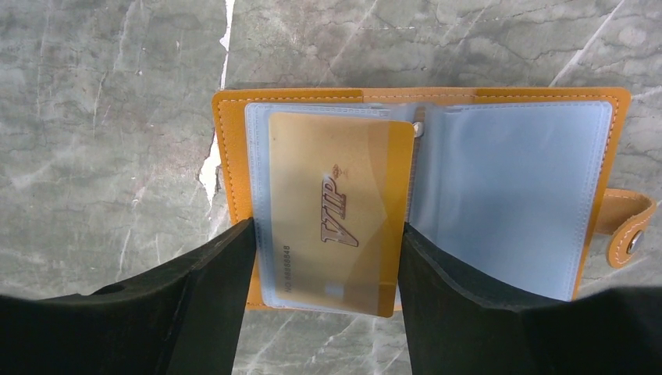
**would 1 centimetre of forward travel leave the gripper short of the card holder located at (578, 115)
Yes or no?**
Yes.

**would 2 centimetres of forward travel leave the gripper short of the orange-tan VIP card located at (339, 156)
Yes or no?**
No.

**Give the lateral move that would center the gripper on the orange-tan VIP card located at (339, 156).**
0.6 centimetres to the right.

**So if I just push forward from here, do I pass within 5.1 centimetres of the card holder located at (578, 115)? Yes or no?**
No.

